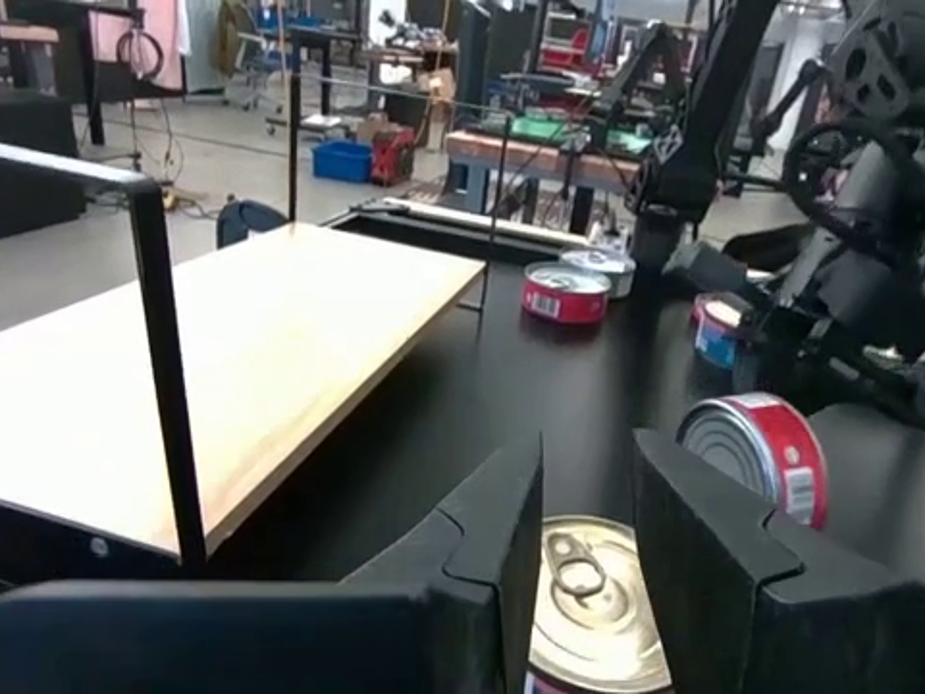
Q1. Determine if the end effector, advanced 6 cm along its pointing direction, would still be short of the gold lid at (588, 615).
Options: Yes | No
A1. Yes

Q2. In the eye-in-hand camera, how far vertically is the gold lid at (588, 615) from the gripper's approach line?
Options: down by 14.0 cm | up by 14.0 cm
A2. down by 14.0 cm

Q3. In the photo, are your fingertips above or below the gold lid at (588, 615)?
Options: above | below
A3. above

